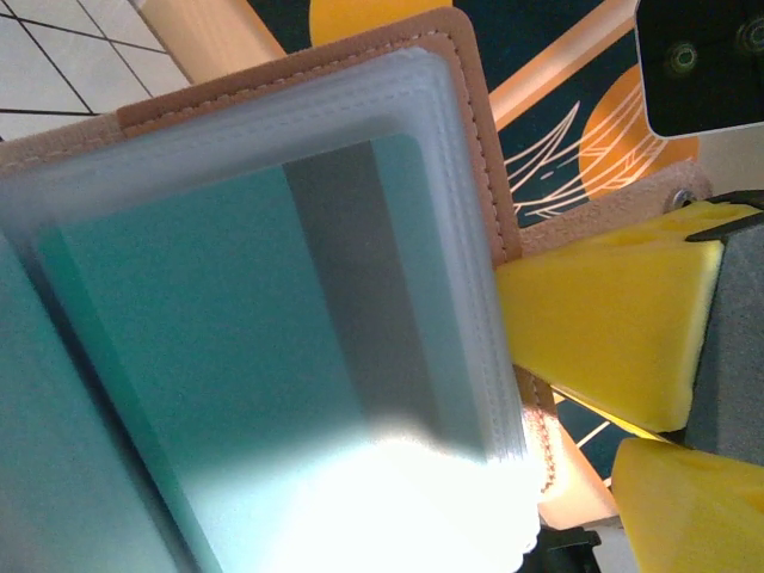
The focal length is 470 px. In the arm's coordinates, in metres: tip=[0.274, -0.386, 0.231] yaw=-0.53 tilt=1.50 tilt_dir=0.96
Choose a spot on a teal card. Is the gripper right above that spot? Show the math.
Teal card: at (215, 336)
Going straight down, the gripper lands at: (386, 461)
Gap right in the picture ~ -0.043 m
Gap up in the picture ~ -0.003 m
Picture right, in the arm's axes = (cos(yaw), sin(yaw)) = (cos(-0.53), sin(-0.53)) = (0.863, -0.506)
Picture up, in the arm's axes = (-sin(yaw), cos(yaw)) = (0.506, 0.863)
Move = gap right * picture right + gap up * picture up = -0.043 * (0.863, -0.506) + (-0.003) * (0.506, 0.863) = (-0.039, 0.019) m
New position = tip + move = (0.274, -0.386) + (-0.039, 0.019) = (0.235, -0.367) m
Distance to move = sqrt((-0.039)**2 + 0.019**2) = 0.043 m
Lined up (within 0.02 m)? 0.043 >= 0.02, so no
